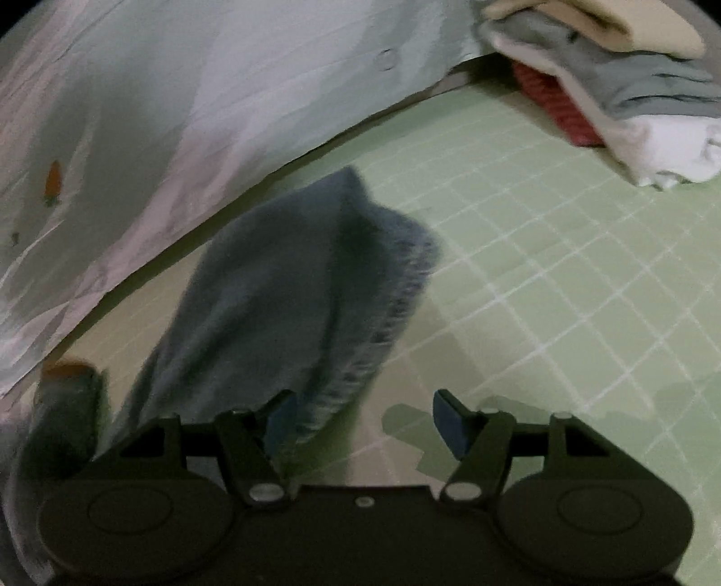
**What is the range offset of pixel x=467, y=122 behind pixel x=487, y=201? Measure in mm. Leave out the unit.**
89

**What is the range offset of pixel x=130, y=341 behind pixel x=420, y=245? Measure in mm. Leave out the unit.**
85

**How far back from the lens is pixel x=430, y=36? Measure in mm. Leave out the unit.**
304

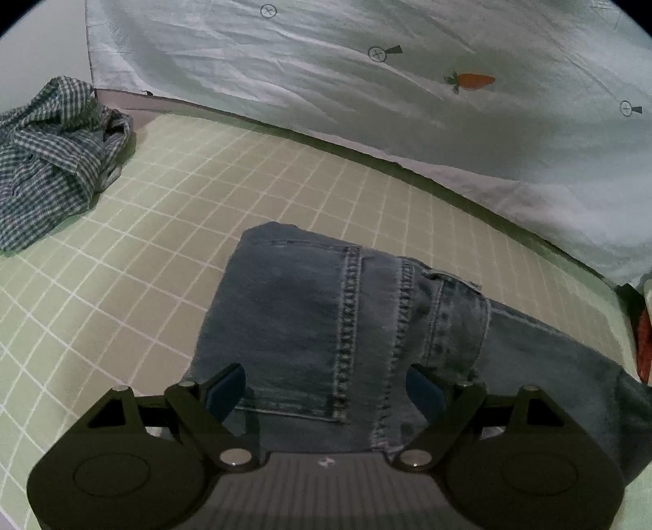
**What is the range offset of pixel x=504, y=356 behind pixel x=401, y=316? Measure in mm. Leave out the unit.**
82

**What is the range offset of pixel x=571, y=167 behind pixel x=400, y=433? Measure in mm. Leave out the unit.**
164

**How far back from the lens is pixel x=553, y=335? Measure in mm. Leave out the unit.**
308

